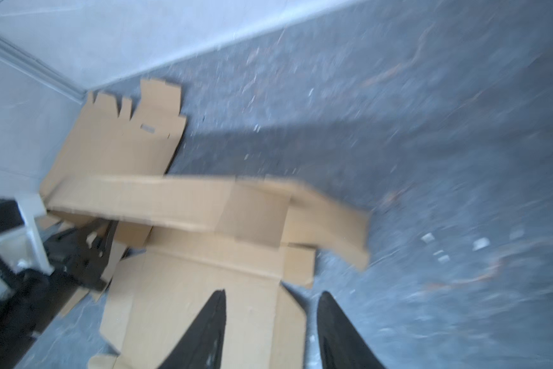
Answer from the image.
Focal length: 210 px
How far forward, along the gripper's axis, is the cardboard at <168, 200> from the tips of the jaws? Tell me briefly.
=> Estimated 4.4 inches.
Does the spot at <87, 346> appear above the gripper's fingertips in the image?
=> No.
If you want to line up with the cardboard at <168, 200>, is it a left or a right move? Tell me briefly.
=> From what I can see, left.
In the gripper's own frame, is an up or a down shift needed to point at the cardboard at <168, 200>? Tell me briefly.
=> The gripper should go down.
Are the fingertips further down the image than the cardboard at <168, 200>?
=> Yes.
